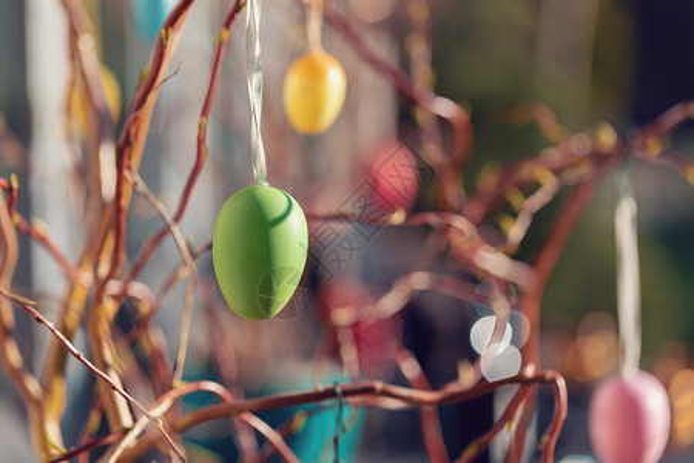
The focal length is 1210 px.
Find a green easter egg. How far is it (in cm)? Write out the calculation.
Location: (259, 250)
Endpoints: (253, 318), (264, 185)
Apparent size = sqrt((264 - 253)**2 + (318 - 185)**2) = 133 px
Actual size ~ 5.5 cm
Depth = focal length * actual size / apparent size = 1210 * 5.5 / 133 = 50.0 cm
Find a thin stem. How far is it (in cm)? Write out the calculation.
Location: (355, 397)
Endpoints: (139, 440), (552, 378)
Apparent size = sqrt((552 - 139)**2 + (440 - 378)**2) = 418 px
Actual size ~ 17.7 cm
Depth = focal length * actual size / apparent size = 1210 * 17.7 / 418 = 51.2 cm
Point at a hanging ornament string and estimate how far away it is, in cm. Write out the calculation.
Location: (628, 275)
Endpoints: (623, 170), (631, 372)
Apparent size = sqrt((631 - 623)**2 + (372 - 170)**2) = 202 px
Actual size ~ 10.9 cm
Depth = focal length * actual size / apparent size = 1210 * 10.9 / 202 = 65.3 cm
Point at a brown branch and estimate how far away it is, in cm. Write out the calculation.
Location: (455, 238)
Endpoints: (307, 213), (531, 269)
Apparent size = sqrt((531 - 307)**2 + (269 - 213)**2) = 231 px
Actual size ~ 13.3 cm
Depth = focal length * actual size / apparent size = 1210 * 13.3 / 231 = 69.7 cm
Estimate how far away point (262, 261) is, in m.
0.497
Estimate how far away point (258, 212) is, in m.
0.496
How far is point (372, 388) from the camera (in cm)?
50.9
